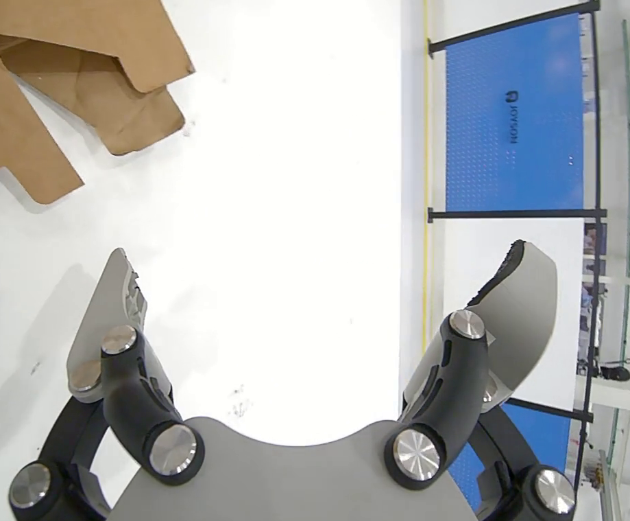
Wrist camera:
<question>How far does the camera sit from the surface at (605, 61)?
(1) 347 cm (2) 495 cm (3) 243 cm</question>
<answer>(1)</answer>
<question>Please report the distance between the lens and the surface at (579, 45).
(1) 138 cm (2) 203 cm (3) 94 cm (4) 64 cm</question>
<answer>(2)</answer>
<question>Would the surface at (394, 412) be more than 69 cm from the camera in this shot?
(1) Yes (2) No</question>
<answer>(2)</answer>
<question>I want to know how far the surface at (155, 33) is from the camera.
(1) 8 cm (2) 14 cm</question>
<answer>(2)</answer>
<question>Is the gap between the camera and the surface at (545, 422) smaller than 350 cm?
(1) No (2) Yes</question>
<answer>(2)</answer>
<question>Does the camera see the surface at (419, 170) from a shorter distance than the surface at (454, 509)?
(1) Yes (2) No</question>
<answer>(2)</answer>
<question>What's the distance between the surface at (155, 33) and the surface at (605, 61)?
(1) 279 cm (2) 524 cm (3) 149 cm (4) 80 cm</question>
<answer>(2)</answer>
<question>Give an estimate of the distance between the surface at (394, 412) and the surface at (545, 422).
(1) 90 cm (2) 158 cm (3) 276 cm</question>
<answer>(3)</answer>
